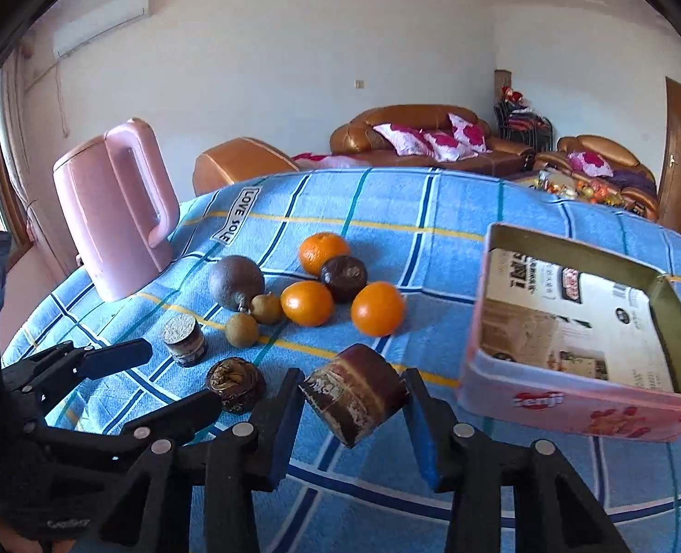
**Question:** How far from point 512,249 is point 559,428 in cm?
**Answer:** 16.2 cm.

**Question:** Who's farther from the camera here, point 365,481 or point 335,278?
**Answer:** Point 335,278.

**Question:** closer one? point 583,385 / point 475,127
**Answer:** Point 583,385.

**Question:** Tell me the distance from the viewpoint to point 559,428. Give it in cm.
**Answer:** 10.6 cm.

**Question:** How far from the camera would you say the pink tin seen at 577,399 is in cm?
**Answer:** 9.2 cm.

**Question:** depth of point 512,249
Give it in cm.
**Answer:** 22.1 cm.

**Question:** What is the true 3D distance from the pink tin seen at 577,399 to point 475,127 in cm?
**Answer:** 328.8 cm.

**Question:** How far are point 365,481 and point 335,278 from each other in cm?
**Answer:** 15.1 cm.

